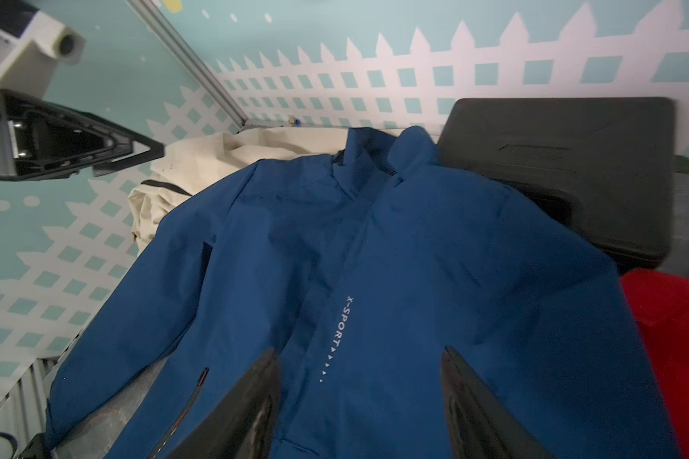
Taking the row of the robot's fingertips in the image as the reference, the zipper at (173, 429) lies below it.
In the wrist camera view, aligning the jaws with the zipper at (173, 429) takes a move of 25.4 centimetres to the left and 30.1 centimetres down.
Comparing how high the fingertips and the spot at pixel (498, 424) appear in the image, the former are higher.
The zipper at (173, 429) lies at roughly 34.8 centimetres from the camera.
